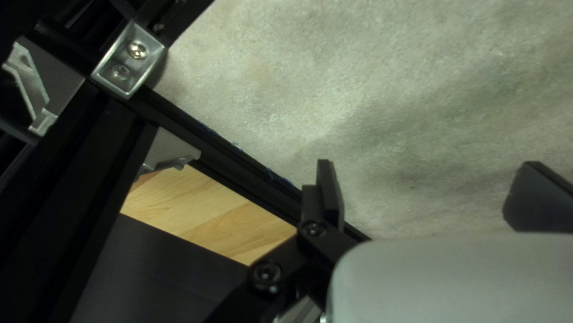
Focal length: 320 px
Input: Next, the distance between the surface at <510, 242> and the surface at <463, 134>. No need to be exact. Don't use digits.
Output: One hundred thirty-six millimetres.
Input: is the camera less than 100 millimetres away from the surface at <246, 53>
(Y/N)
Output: N.
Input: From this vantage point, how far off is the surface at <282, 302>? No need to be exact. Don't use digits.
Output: Ninety-seven millimetres.
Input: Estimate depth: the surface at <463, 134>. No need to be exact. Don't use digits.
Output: One hundred ninety-eight millimetres.
